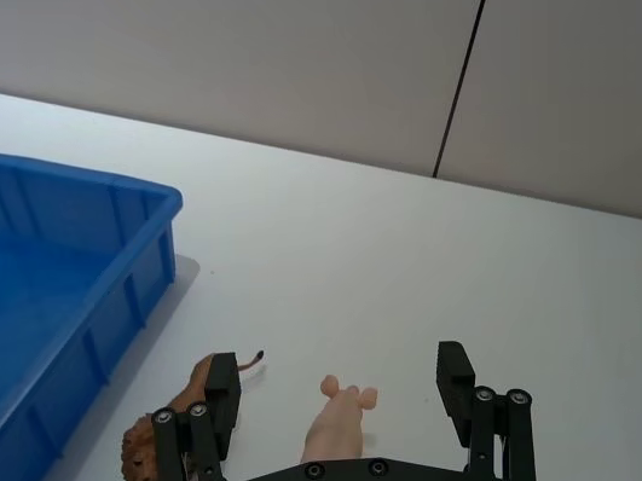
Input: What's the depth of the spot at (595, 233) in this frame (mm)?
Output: 468 mm.
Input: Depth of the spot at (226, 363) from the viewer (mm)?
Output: 162 mm.
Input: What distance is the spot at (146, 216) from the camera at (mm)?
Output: 344 mm.
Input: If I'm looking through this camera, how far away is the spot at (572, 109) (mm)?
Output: 456 mm.
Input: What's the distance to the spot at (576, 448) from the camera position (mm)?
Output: 286 mm.
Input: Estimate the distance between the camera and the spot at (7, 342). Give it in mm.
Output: 303 mm.
